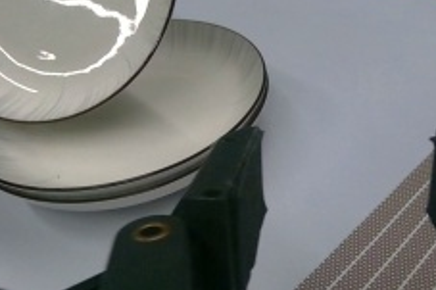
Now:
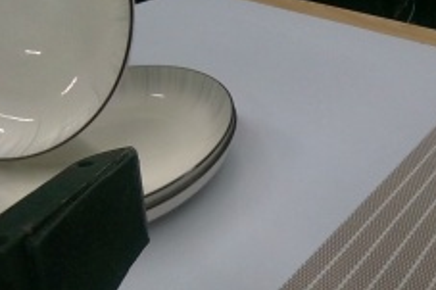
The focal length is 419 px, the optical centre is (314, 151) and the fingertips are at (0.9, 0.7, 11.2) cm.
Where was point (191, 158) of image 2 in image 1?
[219, 123]
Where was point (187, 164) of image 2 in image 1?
[219, 129]
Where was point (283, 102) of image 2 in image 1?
[316, 64]
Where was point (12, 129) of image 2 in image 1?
[38, 89]
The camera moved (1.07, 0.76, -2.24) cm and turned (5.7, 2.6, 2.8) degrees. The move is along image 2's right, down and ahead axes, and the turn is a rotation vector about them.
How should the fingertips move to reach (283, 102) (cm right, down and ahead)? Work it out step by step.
In image 1: (316, 64)
Lens distortion: small
With the camera's turn undone = (316, 64) rotated by (-5.7, -2.6, -2.8) degrees = (294, 107)
Parallax in x = 294 - 283 = 11 px
Pixels from centre = 294 - 314 = -20 px
Depth = (focal length * move right - pixels from centre * move ahead) / parallax = (419 * 1.07 - (-20) * (-2.24)) / 11 = (448.33 - 44.8) / 11 = 403.53 / 11 = 36.7 cm
Right of the camera = (x - centre x) * depth / focal length = (283 - 314) * 36.7 / 419 = -2.7 cm
Down from the camera = (y - centre y) * depth / focal length = (102 - 151) * 36.7 / 419 = -4.3 cm
From the fingertips = (right, down, depth) - fingertips = (-2.7, -4.3, 36.7) - (0.9, 0.7, 11.2) = (-3.6, -5.0, 25.5) cm
Between the fingers? no
